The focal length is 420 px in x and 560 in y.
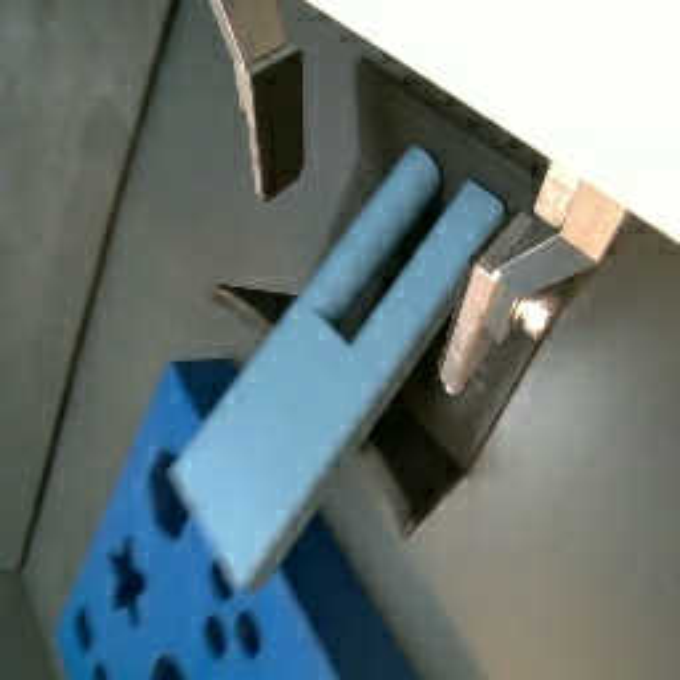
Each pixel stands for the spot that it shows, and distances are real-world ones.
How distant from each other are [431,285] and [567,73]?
0.103 m

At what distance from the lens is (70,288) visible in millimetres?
380

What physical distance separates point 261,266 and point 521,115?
0.225 m

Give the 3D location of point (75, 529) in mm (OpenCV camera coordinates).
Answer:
(-258, 142, 415)

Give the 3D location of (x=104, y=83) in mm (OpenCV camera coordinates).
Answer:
(-182, -156, 330)

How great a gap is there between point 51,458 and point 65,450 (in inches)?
1.21

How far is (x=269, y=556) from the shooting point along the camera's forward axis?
5.76 inches

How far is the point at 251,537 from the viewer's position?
0.483 ft

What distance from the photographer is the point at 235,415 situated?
0.166 m

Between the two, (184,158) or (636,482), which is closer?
(636,482)

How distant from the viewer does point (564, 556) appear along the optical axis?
0.183 metres

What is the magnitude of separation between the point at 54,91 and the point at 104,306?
13.7 centimetres

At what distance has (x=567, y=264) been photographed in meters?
0.095

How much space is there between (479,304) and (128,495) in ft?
0.841

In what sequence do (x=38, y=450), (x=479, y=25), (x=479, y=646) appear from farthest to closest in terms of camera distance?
(x=38, y=450), (x=479, y=646), (x=479, y=25)

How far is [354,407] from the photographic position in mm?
154

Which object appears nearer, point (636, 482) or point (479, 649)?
point (636, 482)

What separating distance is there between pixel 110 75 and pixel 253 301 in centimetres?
23.7

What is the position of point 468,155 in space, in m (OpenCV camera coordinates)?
(0.057, -0.059, 0.174)

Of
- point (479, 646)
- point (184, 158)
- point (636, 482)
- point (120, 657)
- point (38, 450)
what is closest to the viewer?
point (636, 482)

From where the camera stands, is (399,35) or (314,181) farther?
(314,181)

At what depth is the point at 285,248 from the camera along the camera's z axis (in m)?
0.268

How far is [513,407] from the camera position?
0.636 feet
